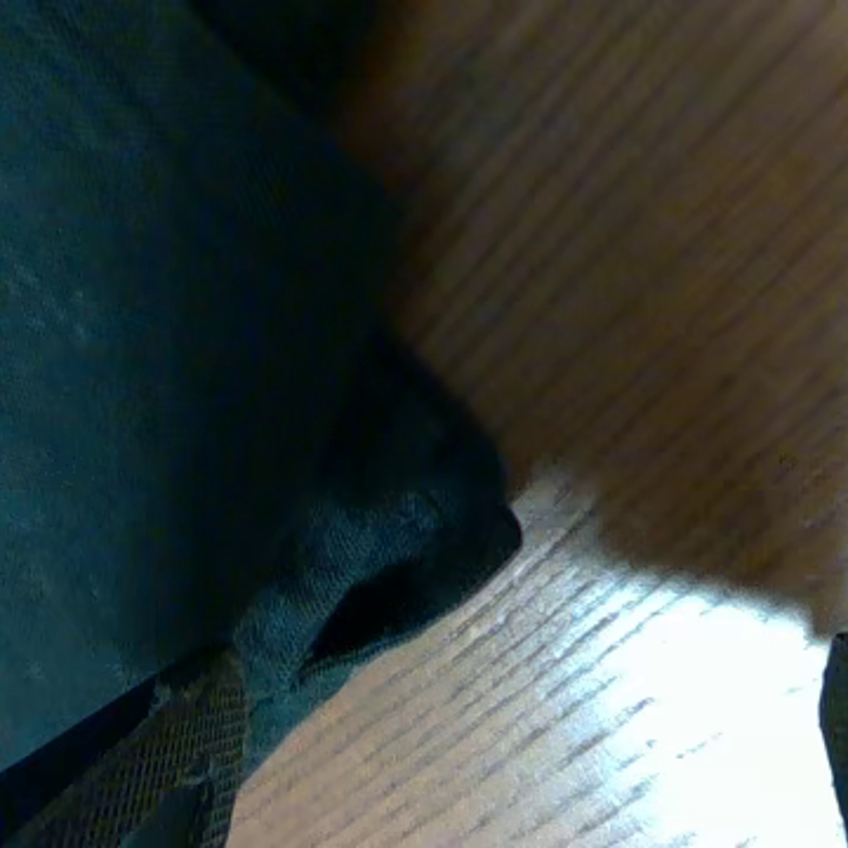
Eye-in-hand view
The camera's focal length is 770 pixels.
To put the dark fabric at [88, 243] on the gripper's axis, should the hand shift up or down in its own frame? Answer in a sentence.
The gripper should go up.
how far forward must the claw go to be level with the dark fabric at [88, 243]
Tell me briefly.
Approximately 0.028m.
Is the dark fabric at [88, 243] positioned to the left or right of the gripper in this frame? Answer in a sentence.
It's left for the dark fabric at [88, 243].
